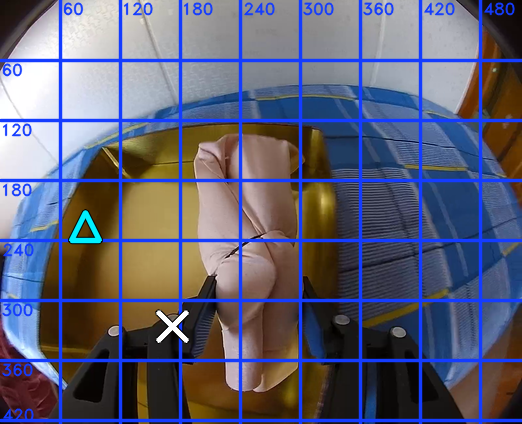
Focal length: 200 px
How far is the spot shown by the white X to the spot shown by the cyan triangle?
9.0 in.
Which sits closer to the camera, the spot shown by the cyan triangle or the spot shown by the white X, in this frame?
The spot shown by the white X.
